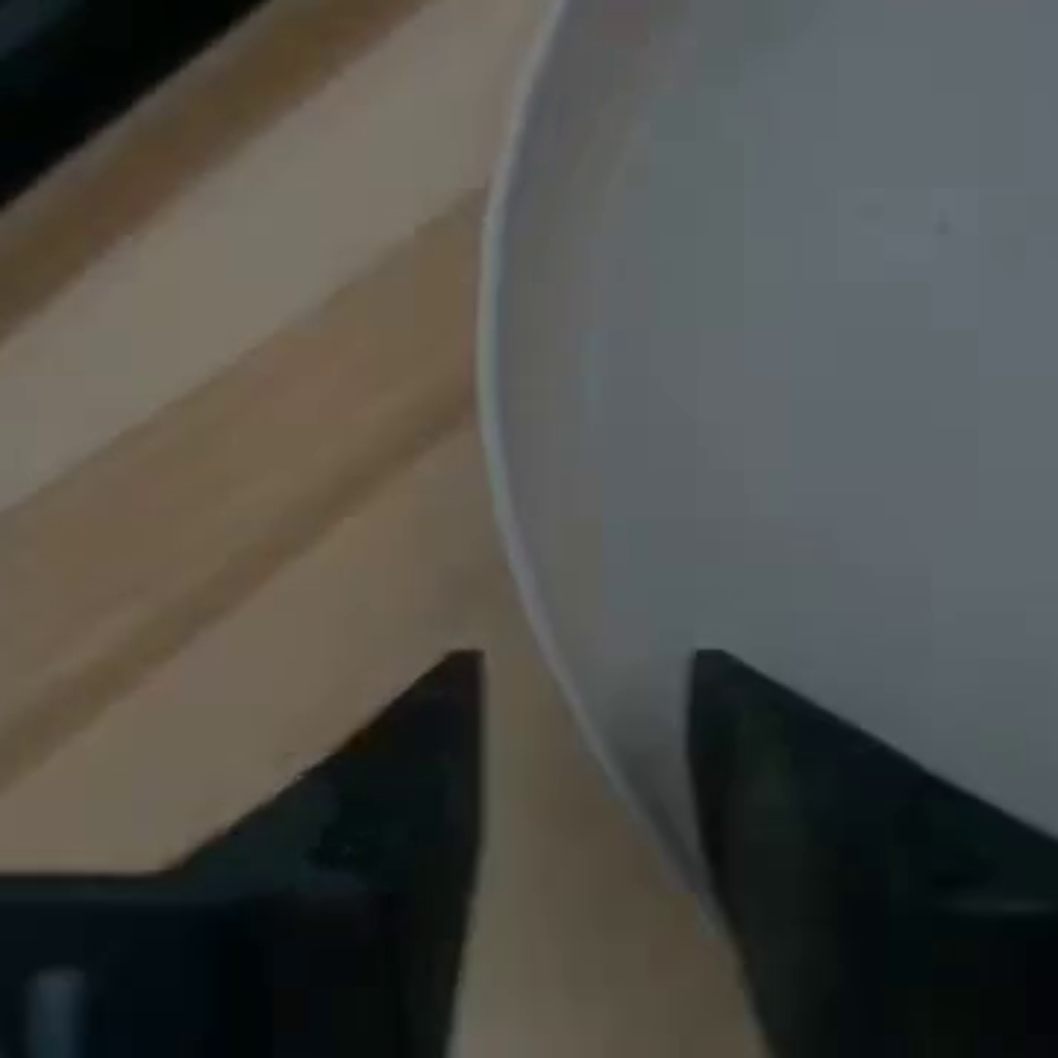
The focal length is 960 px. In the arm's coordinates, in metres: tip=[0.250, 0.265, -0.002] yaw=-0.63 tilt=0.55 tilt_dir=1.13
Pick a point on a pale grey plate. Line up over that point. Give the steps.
Pale grey plate: pixel (980, 383)
Spot straight below the gripper: (603, 704)
Error right in the image: about 0.045 m
Error up in the image: about 0.038 m
Image right, in the arm's axes = (cos(yaw), sin(yaw)) = (cos(-0.63), sin(-0.63)) = (0.808, -0.589)
Image up, in the arm's axes = (-sin(yaw), cos(yaw)) = (0.589, 0.808)
Move = error right * image right + error up * image up = 0.045 * (0.808, -0.589) + 0.038 * (0.589, 0.808) = (0.059, 0.004) m
Target = tip + move = (0.250, 0.265) + (0.059, 0.004) = (0.309, 0.269) m
Distance to move = sqrt(0.059^2 + 0.004^2) = 0.059 m
Lined up before the move (within 0.02 m)? 0.059 >= 0.02, so no
